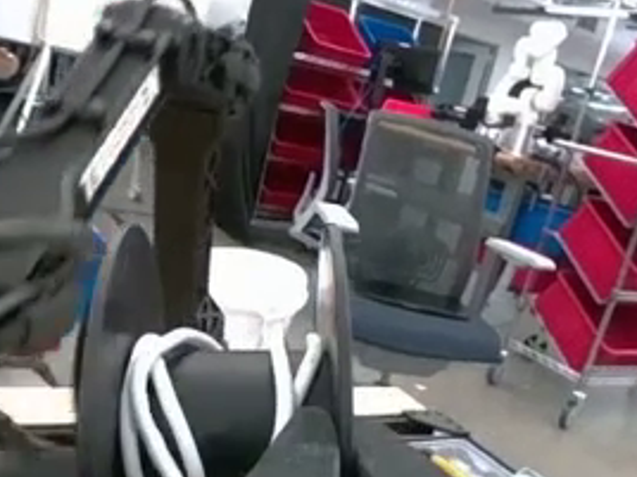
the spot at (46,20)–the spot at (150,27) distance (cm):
448
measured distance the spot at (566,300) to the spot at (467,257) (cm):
84
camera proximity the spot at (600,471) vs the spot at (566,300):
spot at (600,471)
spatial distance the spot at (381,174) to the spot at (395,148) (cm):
12
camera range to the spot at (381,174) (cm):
284
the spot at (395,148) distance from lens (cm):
289
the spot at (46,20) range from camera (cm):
450
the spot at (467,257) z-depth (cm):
279
